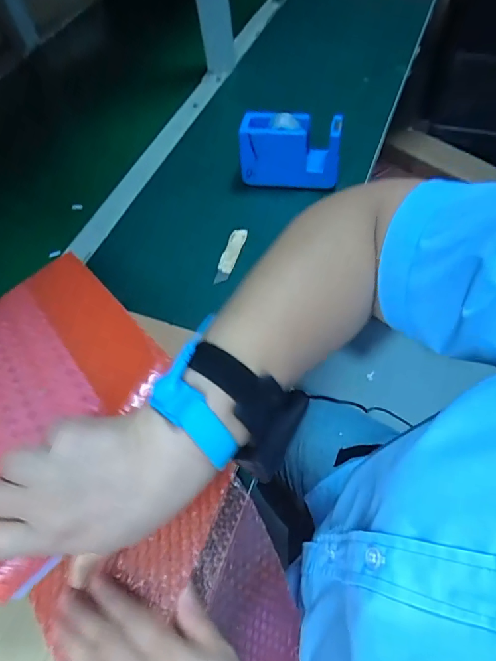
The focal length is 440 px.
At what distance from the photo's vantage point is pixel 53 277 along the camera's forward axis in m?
0.481

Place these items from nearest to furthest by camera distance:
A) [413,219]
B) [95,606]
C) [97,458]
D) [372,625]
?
[372,625] → [97,458] → [413,219] → [95,606]

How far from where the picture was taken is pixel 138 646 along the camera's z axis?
0.302 m

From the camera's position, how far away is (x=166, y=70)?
88.6 centimetres

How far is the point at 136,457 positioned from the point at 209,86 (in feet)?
2.389

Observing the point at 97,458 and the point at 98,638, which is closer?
the point at 97,458

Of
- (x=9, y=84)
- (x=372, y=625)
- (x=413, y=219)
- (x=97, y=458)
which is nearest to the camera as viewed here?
(x=372, y=625)

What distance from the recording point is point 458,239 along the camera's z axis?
0.264m

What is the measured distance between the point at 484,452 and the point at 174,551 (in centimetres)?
25.4

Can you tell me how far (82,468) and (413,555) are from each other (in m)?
0.192

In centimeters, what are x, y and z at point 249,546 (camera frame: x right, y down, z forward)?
(0.1, 18.8, 37.1)

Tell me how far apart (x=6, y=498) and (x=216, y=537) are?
170 millimetres

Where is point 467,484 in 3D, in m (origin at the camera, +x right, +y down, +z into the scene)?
(0.114, 0.080, 0.221)

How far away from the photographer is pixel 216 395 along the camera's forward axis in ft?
0.886

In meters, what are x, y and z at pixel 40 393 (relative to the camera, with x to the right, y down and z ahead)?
(-0.176, 0.054, 0.373)

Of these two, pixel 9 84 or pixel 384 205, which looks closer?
pixel 384 205

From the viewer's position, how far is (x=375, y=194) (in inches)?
12.91

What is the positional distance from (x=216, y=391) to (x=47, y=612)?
0.237 metres

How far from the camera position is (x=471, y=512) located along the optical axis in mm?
214

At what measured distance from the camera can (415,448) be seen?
0.253 meters

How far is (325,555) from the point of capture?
1.137ft

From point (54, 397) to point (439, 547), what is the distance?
302 mm

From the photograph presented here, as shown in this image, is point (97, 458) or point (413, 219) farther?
point (413, 219)
